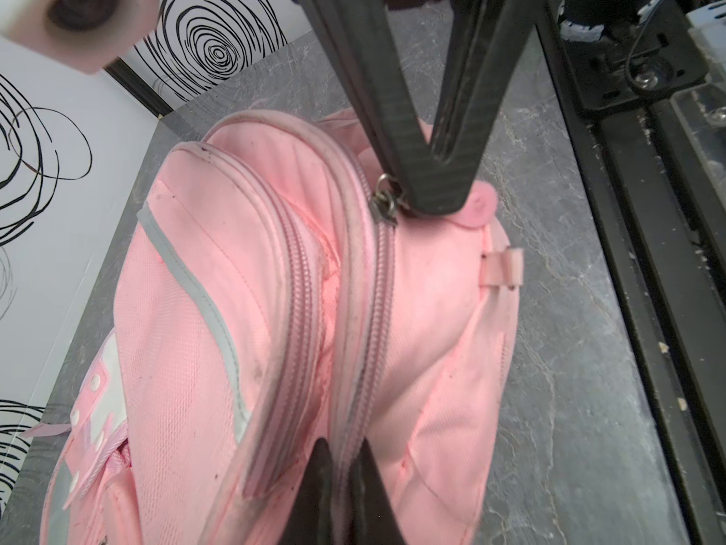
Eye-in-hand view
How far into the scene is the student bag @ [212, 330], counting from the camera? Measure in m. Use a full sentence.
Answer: The z-distance from the camera to the student bag @ [212, 330] is 0.125 m.
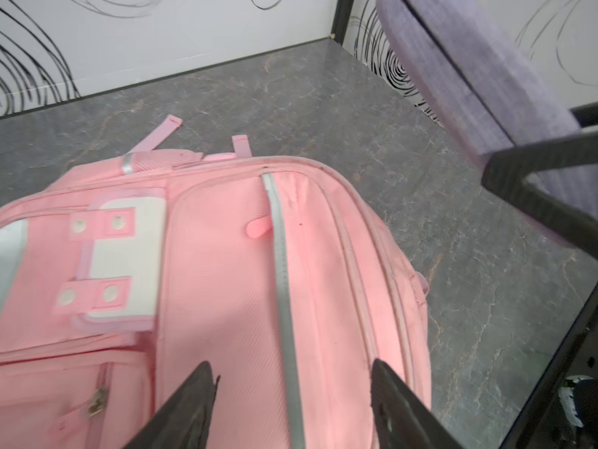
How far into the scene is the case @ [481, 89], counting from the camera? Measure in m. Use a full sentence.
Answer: The z-distance from the camera to the case @ [481, 89] is 0.113 m.
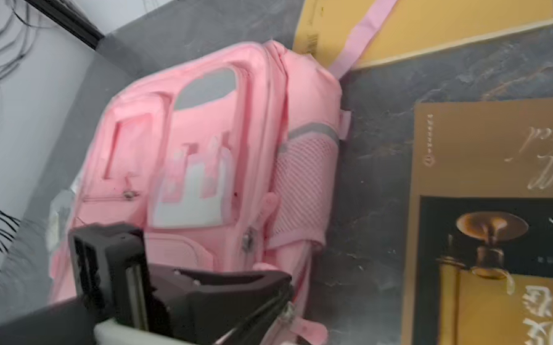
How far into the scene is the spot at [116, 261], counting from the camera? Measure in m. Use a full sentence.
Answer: The z-distance from the camera to the spot at [116, 261] is 0.152 m.
